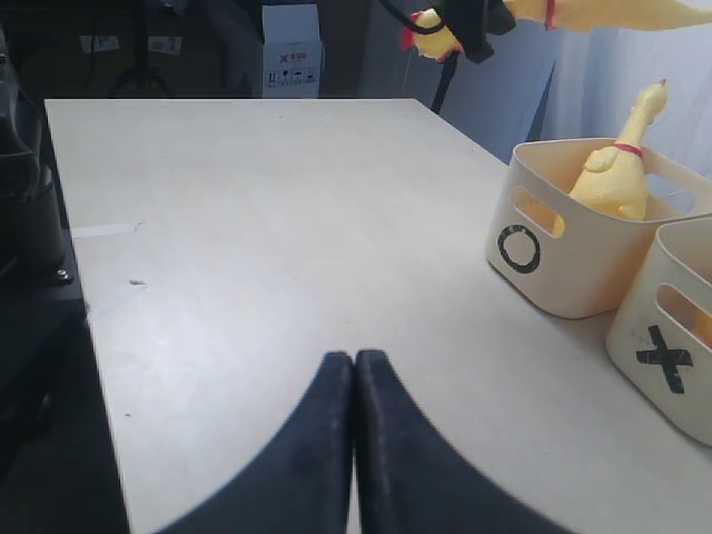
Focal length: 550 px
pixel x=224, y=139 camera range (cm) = 85
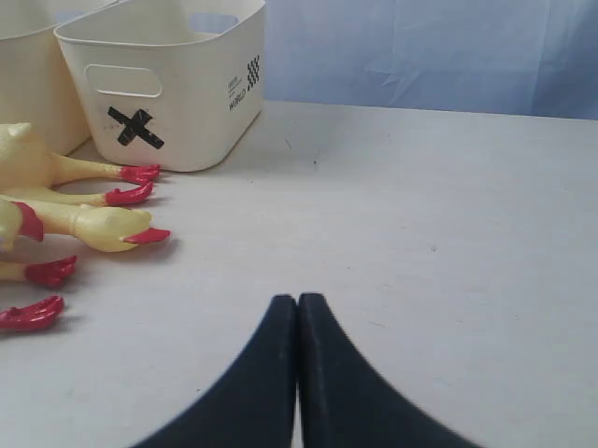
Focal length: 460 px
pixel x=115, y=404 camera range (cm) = 28
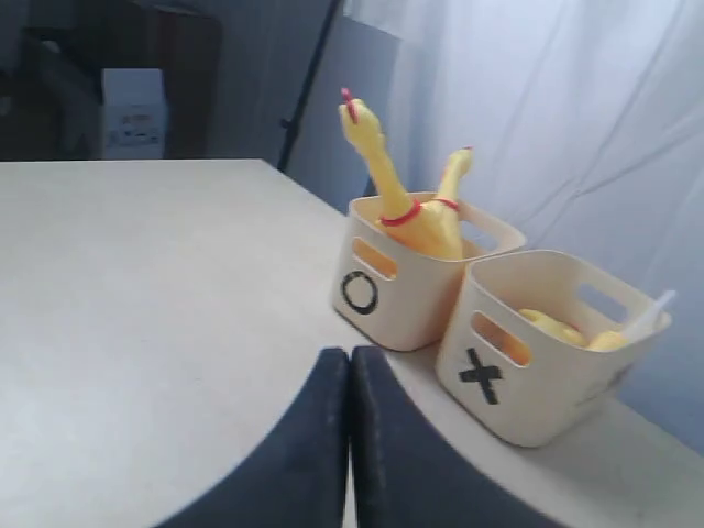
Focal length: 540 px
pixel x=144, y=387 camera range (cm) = 53
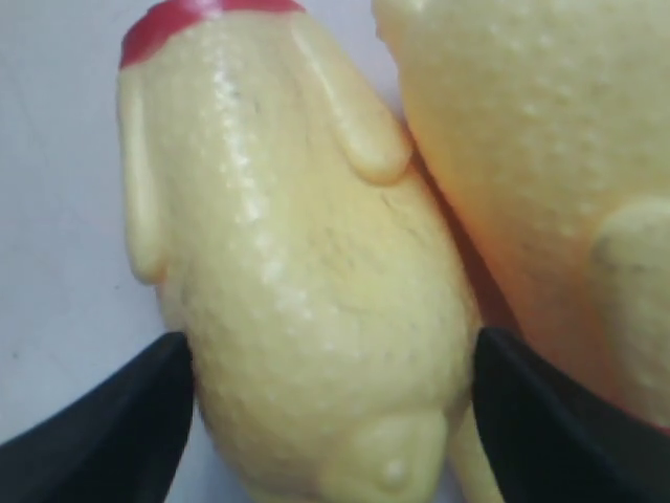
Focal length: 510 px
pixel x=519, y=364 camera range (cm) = 10
